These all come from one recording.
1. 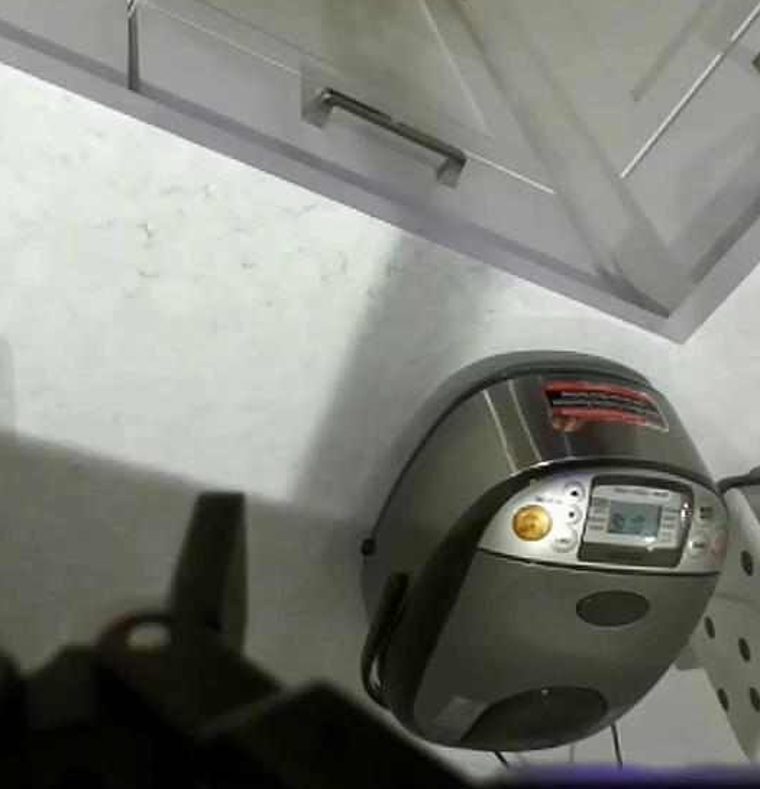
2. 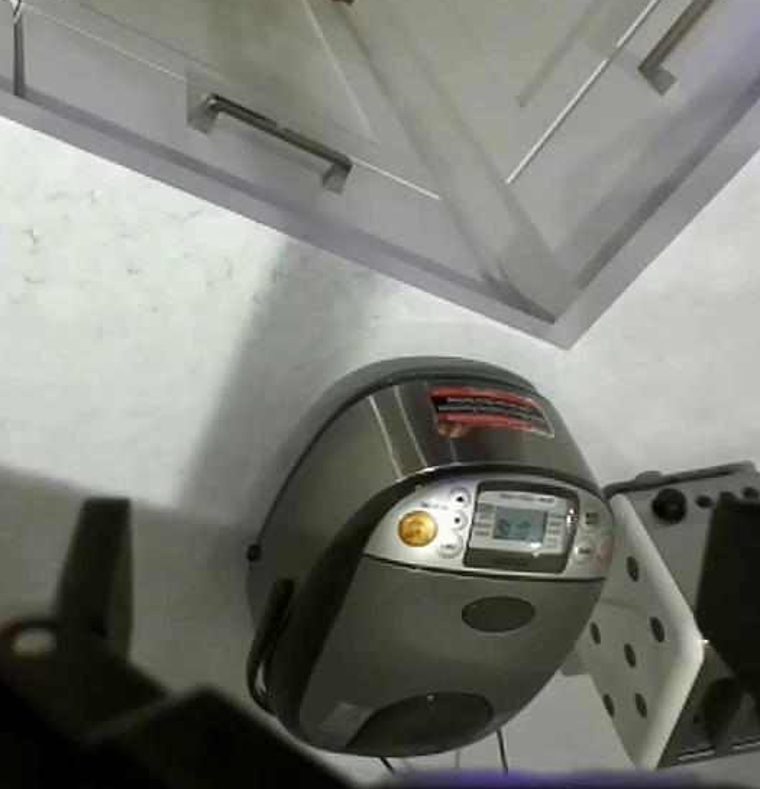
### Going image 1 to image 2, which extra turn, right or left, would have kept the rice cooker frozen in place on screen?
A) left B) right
A) left

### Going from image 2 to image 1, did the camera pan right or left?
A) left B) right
A) left

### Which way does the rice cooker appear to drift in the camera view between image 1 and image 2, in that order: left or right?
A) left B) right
A) left

